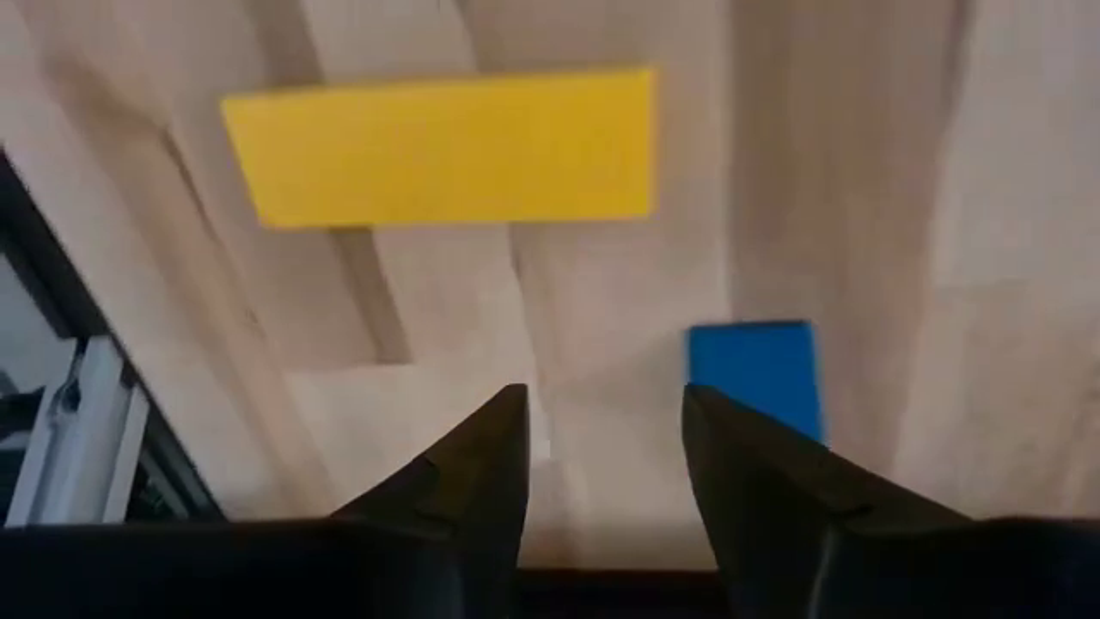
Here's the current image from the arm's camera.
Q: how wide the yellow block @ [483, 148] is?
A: 29 millimeters
